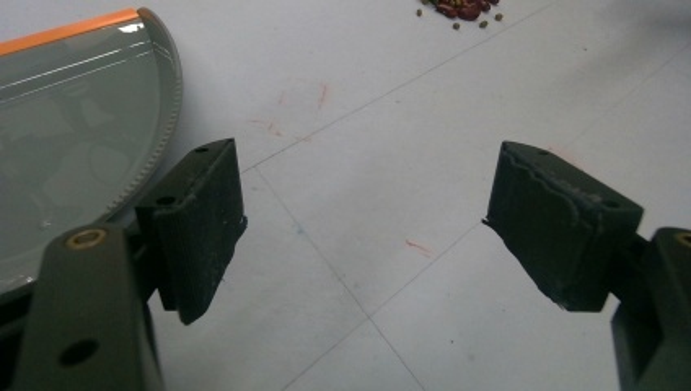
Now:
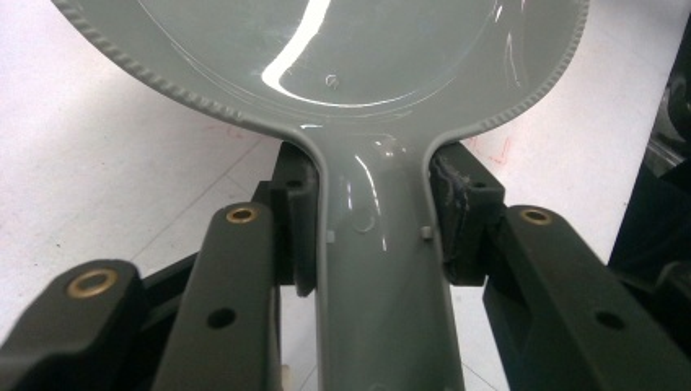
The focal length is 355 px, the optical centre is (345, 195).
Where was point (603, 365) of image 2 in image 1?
on the gripper
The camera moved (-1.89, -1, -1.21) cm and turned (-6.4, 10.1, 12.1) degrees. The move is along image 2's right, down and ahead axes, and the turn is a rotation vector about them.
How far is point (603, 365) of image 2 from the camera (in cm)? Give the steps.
In image 1: it moves with the camera, so can't triangulate
Depth ≈ 4.7 cm
